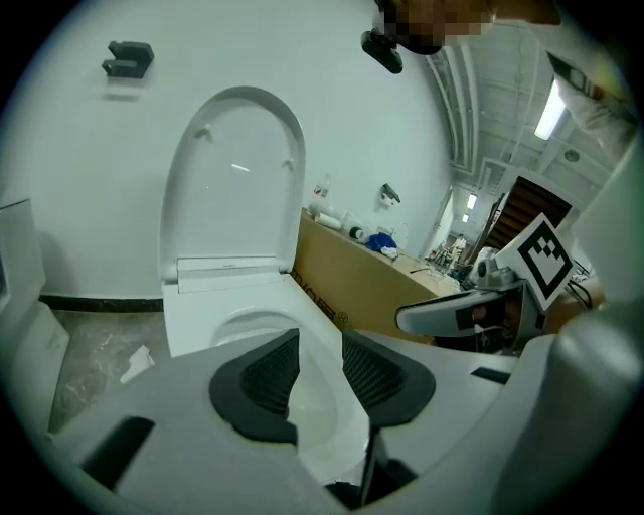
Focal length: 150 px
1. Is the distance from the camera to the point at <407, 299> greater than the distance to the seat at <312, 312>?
No.
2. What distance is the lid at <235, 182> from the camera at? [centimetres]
Approximately 35.1 centimetres.
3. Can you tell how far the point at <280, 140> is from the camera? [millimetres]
Approximately 389 millimetres.
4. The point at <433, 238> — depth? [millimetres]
Approximately 3149 millimetres.
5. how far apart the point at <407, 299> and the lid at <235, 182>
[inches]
Approximately 19.8 inches.
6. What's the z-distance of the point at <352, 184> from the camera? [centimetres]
Approximately 95.1 centimetres.
